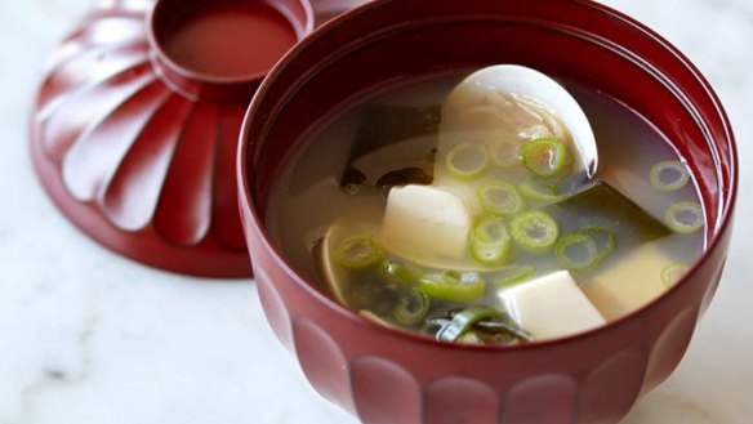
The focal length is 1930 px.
What's the depth of the surface at (717, 125) in this frame? Answer in centimeters. Number only.
Answer:
41
Find the distance between the surface at (92, 90) and the camera. Answer in centimeters. Number only.
Answer:
50
What's the depth to the clam at (518, 114)? Answer in centimeters. Number only.
Answer:
46
What's the distance between the dark seaweed at (606, 214) and the miso soup at (486, 219)? Answer in centimeters. Number only.
Answer:
3
distance from camera to the dark seaweed at (606, 214)? Answer in centimeters. Number only.
Answer:
44
